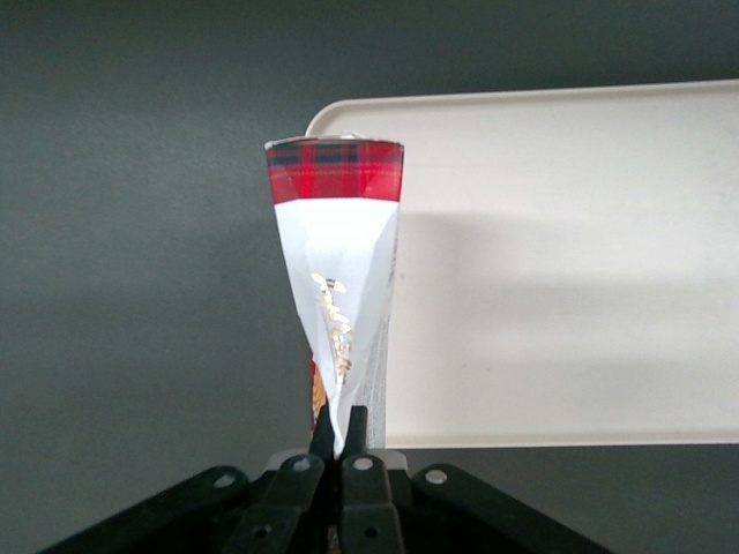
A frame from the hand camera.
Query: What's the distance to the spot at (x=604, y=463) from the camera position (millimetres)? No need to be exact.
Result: 354 mm.
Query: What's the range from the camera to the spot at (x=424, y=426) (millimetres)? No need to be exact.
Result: 355 mm.
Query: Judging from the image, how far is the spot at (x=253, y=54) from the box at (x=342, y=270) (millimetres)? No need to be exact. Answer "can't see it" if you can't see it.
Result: 256 mm.
